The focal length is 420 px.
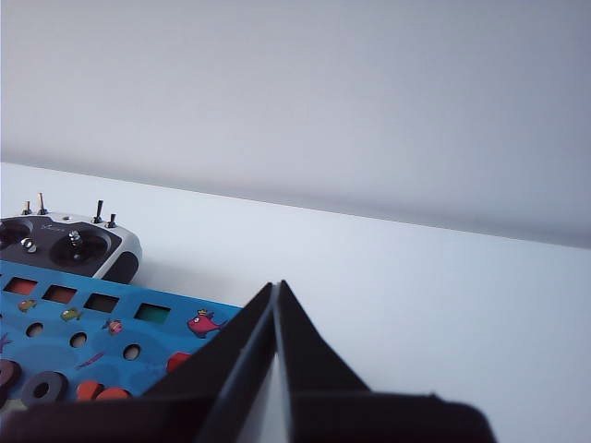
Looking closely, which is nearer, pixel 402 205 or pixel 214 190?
pixel 402 205

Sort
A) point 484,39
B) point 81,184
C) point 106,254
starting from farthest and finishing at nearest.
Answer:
1. point 81,184
2. point 484,39
3. point 106,254

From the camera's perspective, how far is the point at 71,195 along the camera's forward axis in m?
0.645

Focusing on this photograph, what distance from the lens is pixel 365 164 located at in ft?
1.950

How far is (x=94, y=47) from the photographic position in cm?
59.9

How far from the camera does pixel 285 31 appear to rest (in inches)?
20.57

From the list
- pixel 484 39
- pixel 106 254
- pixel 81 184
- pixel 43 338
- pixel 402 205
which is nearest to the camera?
pixel 43 338

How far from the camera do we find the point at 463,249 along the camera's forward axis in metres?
0.548

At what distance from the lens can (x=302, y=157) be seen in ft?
2.007

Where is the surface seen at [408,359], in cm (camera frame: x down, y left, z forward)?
(13.0, -10.0, 39.3)

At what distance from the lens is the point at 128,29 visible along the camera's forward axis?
572 millimetres

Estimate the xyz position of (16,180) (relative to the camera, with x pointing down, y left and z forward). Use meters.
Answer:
(-0.064, 0.461, 0.682)

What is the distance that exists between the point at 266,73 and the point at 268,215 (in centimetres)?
19.5

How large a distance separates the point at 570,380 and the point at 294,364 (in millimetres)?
405

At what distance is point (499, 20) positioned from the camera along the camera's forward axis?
461 millimetres

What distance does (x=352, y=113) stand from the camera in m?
0.559

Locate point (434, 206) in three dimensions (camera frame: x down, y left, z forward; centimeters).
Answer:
(-2.0, -19.2, 60.3)

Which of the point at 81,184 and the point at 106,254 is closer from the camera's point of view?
the point at 106,254

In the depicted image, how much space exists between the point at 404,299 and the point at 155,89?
45.1 centimetres

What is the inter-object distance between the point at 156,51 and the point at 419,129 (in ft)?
1.221

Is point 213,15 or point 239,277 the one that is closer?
point 239,277

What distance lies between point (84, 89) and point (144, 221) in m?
0.236

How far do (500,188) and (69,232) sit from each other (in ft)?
1.735
